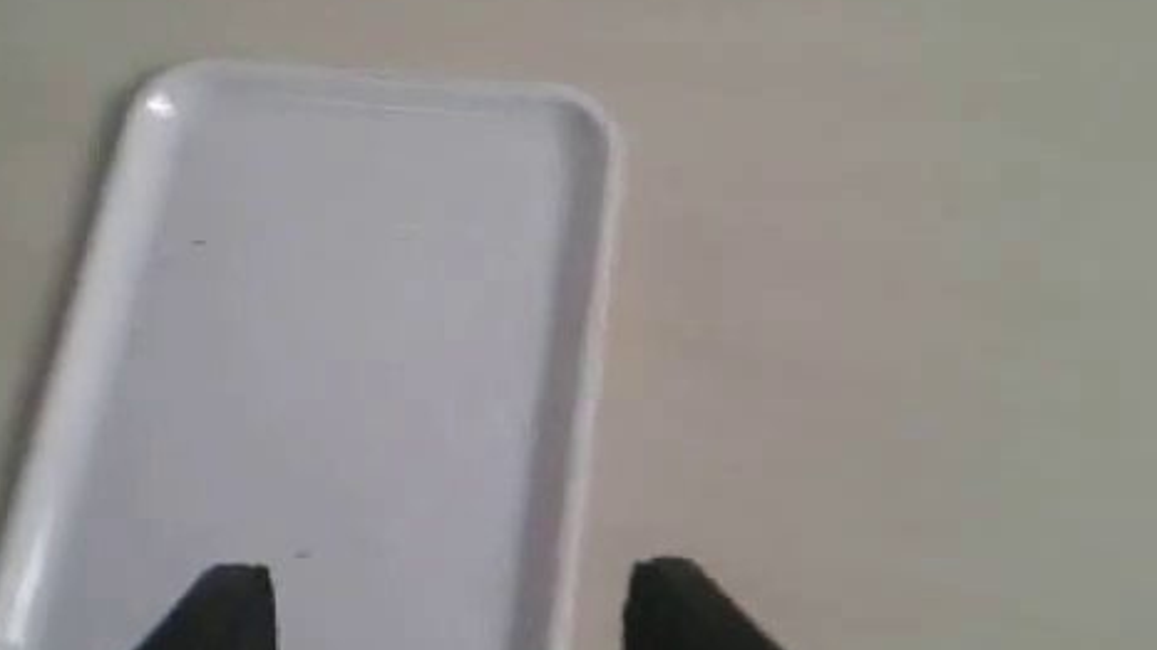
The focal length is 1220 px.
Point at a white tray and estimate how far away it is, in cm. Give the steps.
Location: (326, 370)
Edge pixels: (45, 401), (581, 473)
Size in pixels = √((581 − 45)² + (473 − 401)²) = 541 px
Physical size ≈ 19.5 cm
Depth = focal length × physical size / size in pixels = 1220 × 19.5 / 541 = 44.0 cm
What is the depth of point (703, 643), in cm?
9.7
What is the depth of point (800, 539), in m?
0.389
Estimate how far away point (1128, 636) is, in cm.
36.3
